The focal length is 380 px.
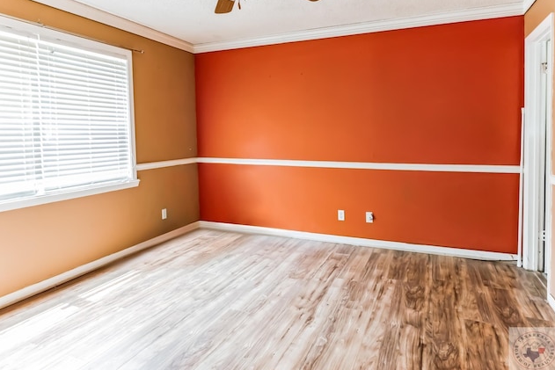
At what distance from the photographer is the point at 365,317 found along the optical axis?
262 cm

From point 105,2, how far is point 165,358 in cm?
296

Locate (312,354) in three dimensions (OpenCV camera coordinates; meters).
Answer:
(0.20, 0.98, 2.19)

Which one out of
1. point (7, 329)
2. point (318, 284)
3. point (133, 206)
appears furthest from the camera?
point (133, 206)

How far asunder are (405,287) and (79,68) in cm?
342

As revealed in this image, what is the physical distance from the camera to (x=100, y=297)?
3.01 metres

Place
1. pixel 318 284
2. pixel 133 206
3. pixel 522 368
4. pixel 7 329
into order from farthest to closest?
pixel 133 206 → pixel 318 284 → pixel 7 329 → pixel 522 368

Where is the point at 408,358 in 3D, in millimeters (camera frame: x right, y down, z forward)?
(735, 972, 2132)

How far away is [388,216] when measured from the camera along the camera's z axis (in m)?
4.14

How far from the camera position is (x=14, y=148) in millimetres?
2905

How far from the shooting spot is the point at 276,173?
4691 mm

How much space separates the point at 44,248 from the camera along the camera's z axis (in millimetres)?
3160

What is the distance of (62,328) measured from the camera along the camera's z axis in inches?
99.6

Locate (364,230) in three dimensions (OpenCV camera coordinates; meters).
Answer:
(0.98, 0.51, 4.28)

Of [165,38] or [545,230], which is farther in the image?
[165,38]

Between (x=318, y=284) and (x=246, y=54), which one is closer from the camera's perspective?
(x=318, y=284)

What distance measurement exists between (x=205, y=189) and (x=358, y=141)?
7.17 ft

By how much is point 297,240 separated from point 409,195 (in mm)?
1374

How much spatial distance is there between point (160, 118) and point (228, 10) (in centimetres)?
196

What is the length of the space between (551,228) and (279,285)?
2090mm

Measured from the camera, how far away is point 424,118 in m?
3.88

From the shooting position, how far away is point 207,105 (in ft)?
16.5
